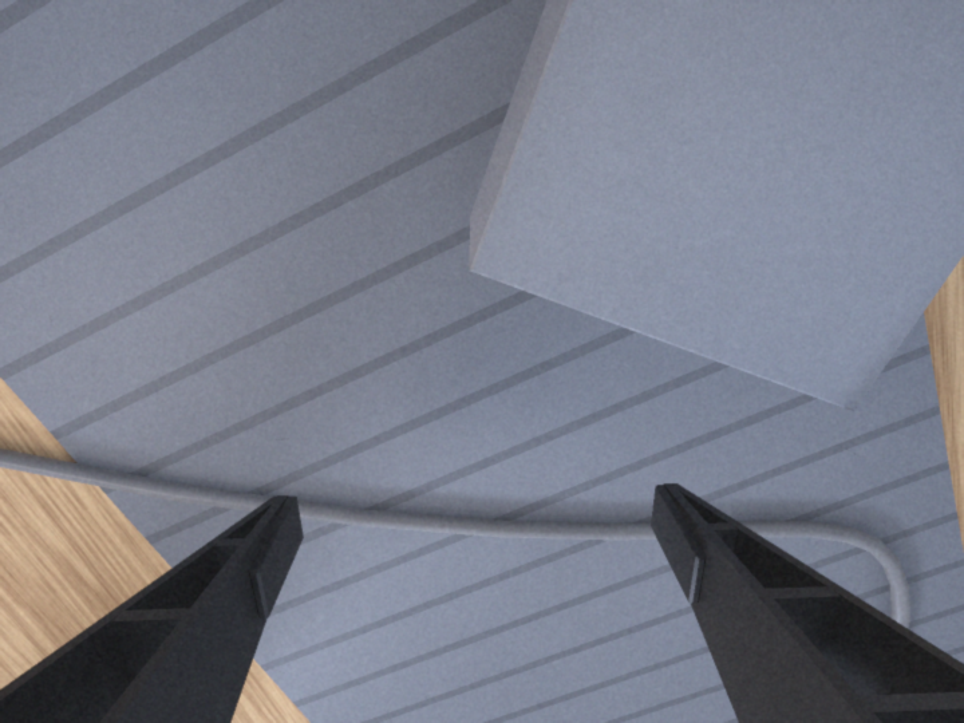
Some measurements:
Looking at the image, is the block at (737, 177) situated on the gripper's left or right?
Right
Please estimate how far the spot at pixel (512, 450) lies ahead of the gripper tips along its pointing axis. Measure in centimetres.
Around 3.8 cm
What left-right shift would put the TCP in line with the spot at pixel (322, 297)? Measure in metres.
Left 0.038 m
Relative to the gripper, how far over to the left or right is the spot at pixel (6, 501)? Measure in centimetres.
Left 13.6 cm
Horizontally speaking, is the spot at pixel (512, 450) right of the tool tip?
Yes
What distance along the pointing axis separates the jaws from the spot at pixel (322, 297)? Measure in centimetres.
Around 3.8 cm
